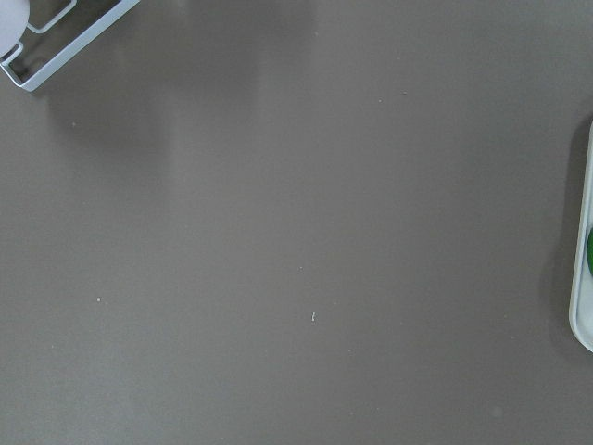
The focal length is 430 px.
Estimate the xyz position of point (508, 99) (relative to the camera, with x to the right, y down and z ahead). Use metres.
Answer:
(0.180, -0.107, 0.366)

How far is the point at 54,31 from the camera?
0.36 m

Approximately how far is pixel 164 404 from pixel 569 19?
48.0 cm

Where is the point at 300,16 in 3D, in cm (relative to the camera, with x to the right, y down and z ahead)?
(0.3, -17.7, 36.6)

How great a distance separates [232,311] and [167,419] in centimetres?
11.1

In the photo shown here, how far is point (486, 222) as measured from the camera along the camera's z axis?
36.9 centimetres

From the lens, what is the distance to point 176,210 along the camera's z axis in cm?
37.1

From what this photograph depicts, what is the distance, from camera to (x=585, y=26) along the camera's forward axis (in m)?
0.36

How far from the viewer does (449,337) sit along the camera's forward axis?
37.2cm

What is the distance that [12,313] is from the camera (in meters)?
0.37

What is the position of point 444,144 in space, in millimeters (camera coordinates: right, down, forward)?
(126, -69, 368)

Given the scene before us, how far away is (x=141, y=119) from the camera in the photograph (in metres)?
0.37

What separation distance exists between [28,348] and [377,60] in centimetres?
39.1

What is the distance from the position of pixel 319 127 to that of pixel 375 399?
24.0 centimetres

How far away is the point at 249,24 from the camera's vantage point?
367mm

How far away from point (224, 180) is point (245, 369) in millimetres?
165

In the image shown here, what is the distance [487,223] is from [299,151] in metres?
0.17

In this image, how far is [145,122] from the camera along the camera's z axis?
0.37 metres
